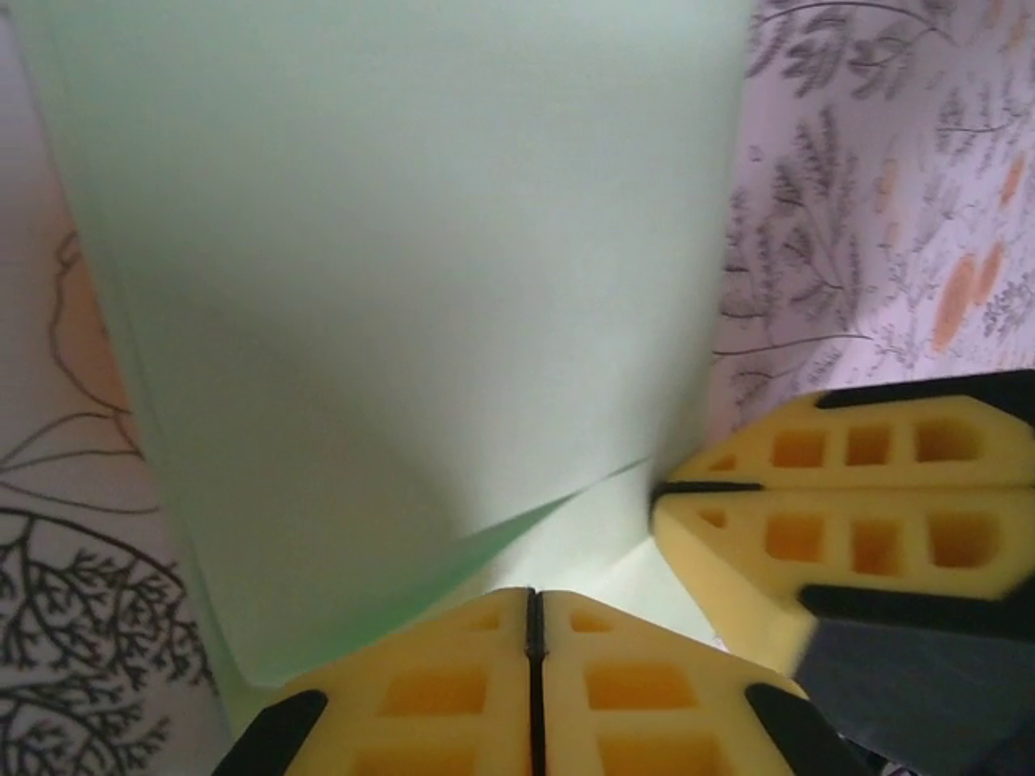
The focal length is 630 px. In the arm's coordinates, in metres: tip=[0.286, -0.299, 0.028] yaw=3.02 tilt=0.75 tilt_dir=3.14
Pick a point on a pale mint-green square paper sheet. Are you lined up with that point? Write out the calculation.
Pale mint-green square paper sheet: at (405, 238)
Going straight down, the gripper lands at: (483, 581)
Offset right in the image ~ -0.010 m
Offset up in the image ~ 0.055 m
Image right, in the arm's axes = (cos(yaw), sin(yaw)) = (cos(3.02), sin(3.02)) = (-0.993, 0.121)
Image up, in the arm's axes = (-sin(yaw), cos(yaw)) = (-0.121, -0.993)
Move = offset right * image right + offset up * image up = -0.010 * (-0.993, 0.121) + 0.055 * (-0.121, -0.993) = (0.003, -0.056) m
New position = tip + move = (0.286, -0.299) + (0.003, -0.056) = (0.289, -0.355) m
Length of the move = sqrt(0.003**2 + (-0.056)**2) = 0.056 m
Lined up (within 0.02 m)? 0.056 >= 0.02, so no
